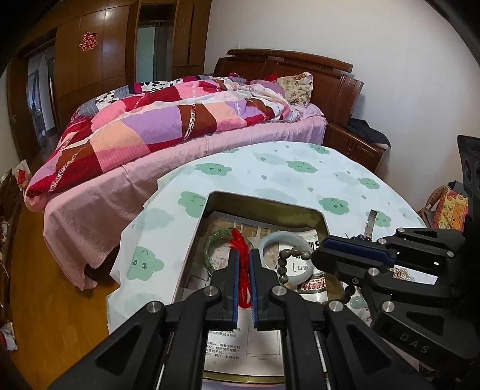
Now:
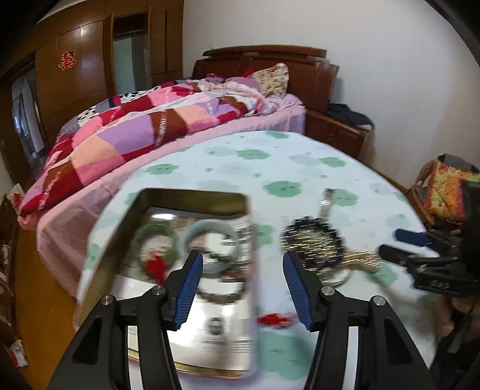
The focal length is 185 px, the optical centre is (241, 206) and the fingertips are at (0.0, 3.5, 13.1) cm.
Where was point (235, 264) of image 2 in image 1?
[311, 277]
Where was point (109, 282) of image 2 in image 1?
[178, 297]
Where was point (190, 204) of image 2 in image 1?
[256, 212]
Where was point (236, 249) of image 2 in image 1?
[311, 262]
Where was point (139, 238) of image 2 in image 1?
[208, 246]
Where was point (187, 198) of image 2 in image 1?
[252, 205]
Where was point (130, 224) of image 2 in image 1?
[199, 229]
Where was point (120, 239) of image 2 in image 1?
[193, 247]
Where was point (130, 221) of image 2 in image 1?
[200, 226]
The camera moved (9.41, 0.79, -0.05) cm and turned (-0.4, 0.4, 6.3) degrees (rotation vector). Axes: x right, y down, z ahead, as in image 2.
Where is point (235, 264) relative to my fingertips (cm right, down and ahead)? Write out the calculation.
Match in image 1: (311, 277)
Lens distortion: too large to triangulate
Depth ≈ 20.1 cm
Right of the camera ≈ -0.8 cm
Down from the camera ≈ 6.5 cm
Offset = (right, down, depth) − fingertips = (-0.8, 6.5, 20.1) − (0.0, 3.5, 13.1) = (-0.8, 3.0, 7.0) cm
Would the fingertips close on that exact spot? no
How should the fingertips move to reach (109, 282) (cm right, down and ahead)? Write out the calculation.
Match in image 1: (178, 297)
Lens distortion: too large to triangulate
Depth ≈ 15.1 cm
Right of the camera ≈ -14.5 cm
Down from the camera ≈ 8.3 cm
Offset = (right, down, depth) − fingertips = (-14.5, 8.3, 15.1) − (0.0, 3.5, 13.1) = (-14.5, 4.8, 2.0) cm
Would the fingertips close on that exact spot? no
